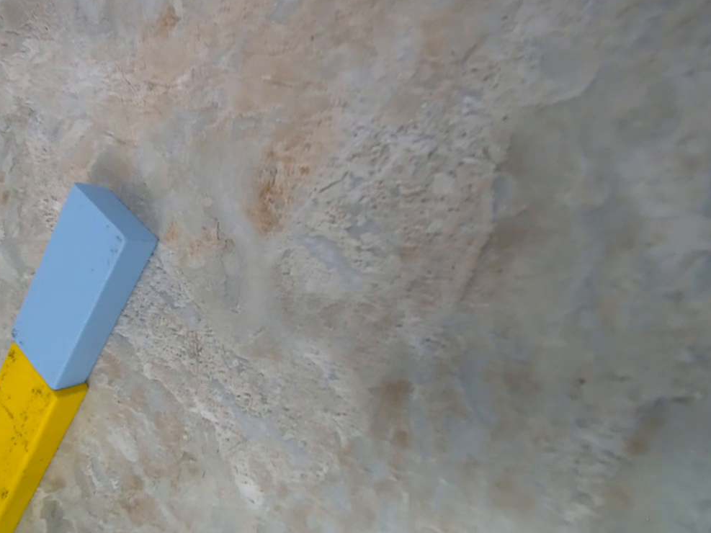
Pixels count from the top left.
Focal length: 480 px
Q: camera to the spot at pixel x=16, y=511 longer than camera to the spot at pixel x=228, y=414?
A: Yes.
Q: camera to the spot at pixel x=44, y=233 longer than camera to the spot at pixel x=348, y=509?
A: Yes.
Q: camera to the spot at pixel x=402, y=428 longer than camera to the spot at pixel x=179, y=493?
A: No.
Q: The spot at pixel x=328, y=216 is how far from the camera? A rough figure will do. Reply in plain English.
A: Somewhere near 0.13 metres.
Q: Any idea how far the spot at pixel x=44, y=233 is from the spot at pixel x=16, y=511? A rough figure will do. Reply in plain English.
A: roughly 0.11 metres
